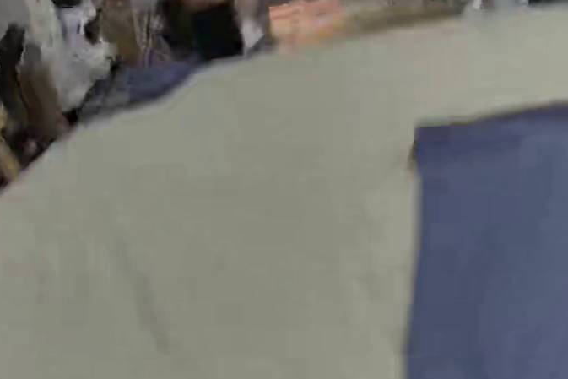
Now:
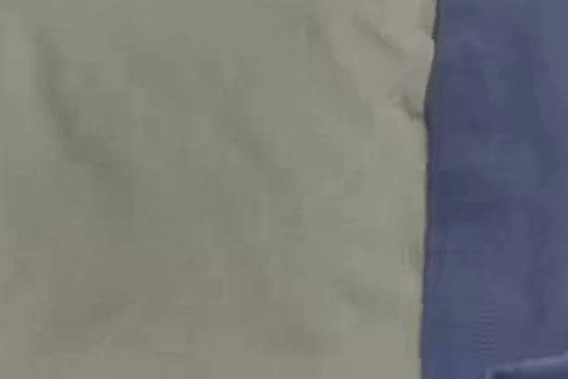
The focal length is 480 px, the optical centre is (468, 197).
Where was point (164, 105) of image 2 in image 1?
[232, 336]
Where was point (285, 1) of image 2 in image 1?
[308, 251]
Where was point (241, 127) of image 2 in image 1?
[286, 354]
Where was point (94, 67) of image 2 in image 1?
[174, 299]
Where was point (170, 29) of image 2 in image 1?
[228, 272]
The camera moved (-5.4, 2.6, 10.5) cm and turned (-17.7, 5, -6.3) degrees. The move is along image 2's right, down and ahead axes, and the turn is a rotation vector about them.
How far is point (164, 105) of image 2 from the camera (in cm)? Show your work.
Match in image 1: (232, 336)
Lens distortion: too large to triangulate
Estimated depth ≈ 19.0 cm
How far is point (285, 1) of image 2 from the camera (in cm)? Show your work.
Match in image 1: (308, 251)
Lens distortion: too large to triangulate
Estimated depth ≈ 24.3 cm
